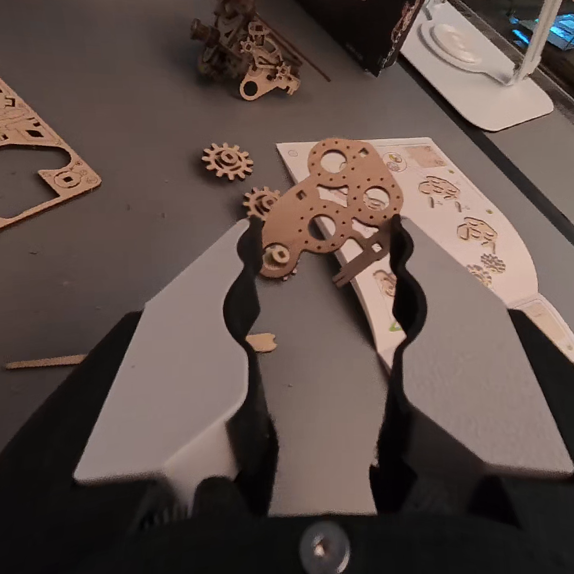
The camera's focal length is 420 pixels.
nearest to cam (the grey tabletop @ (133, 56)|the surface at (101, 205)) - The surface at (101, 205)
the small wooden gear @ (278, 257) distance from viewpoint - 6.1 inches
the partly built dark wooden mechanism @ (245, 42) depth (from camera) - 10.3 inches
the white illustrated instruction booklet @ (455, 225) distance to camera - 10.7 inches
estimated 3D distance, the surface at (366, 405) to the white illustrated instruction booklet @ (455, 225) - 5.4 inches
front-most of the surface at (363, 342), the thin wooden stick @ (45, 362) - The thin wooden stick @ (45, 362)
